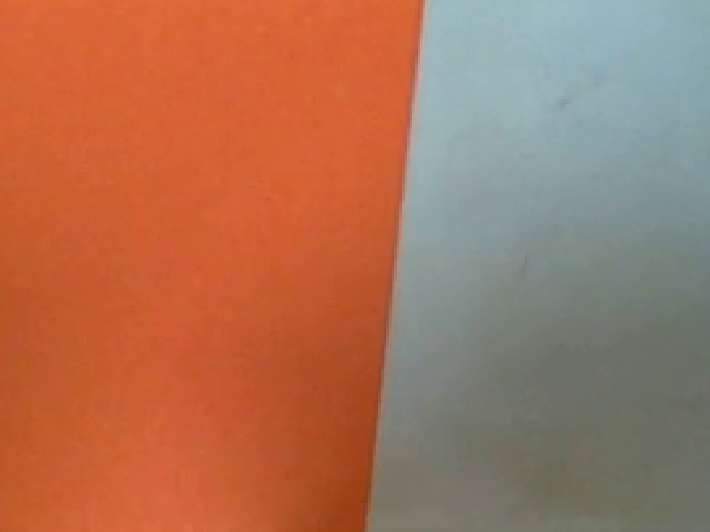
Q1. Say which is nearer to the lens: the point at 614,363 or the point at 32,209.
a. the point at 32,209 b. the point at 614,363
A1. b.

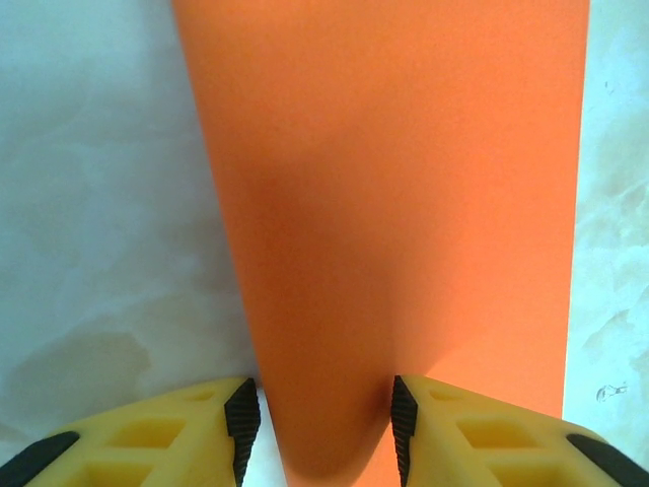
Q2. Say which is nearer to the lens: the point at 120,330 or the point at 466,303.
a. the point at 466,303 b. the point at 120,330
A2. b.

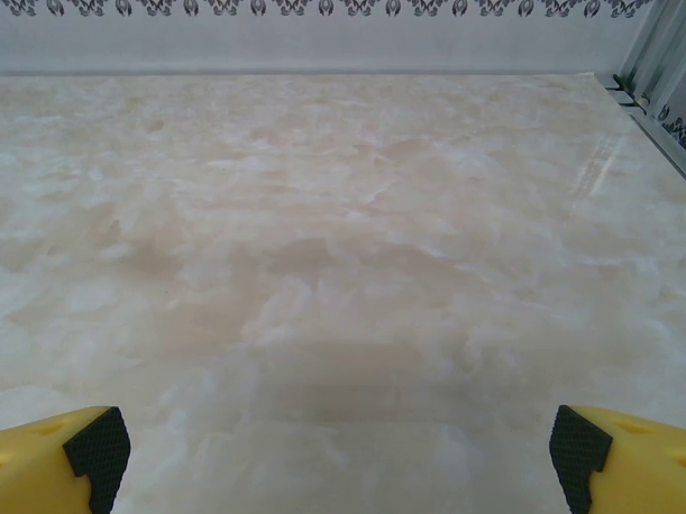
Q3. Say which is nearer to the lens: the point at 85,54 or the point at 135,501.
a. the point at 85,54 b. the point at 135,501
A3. b.

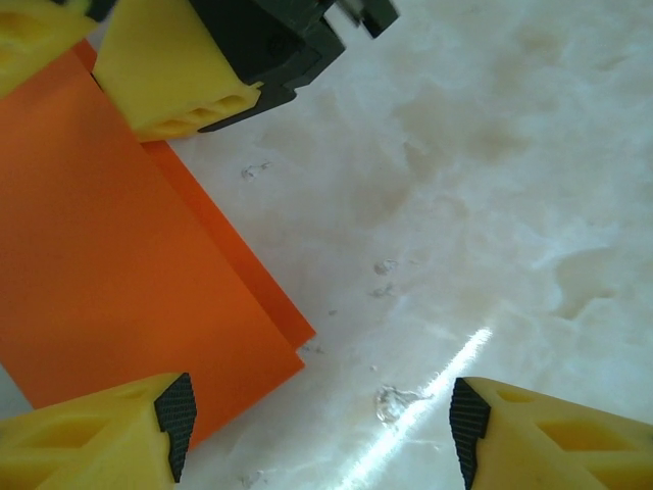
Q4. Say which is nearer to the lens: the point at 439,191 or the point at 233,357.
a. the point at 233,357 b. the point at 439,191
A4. a.

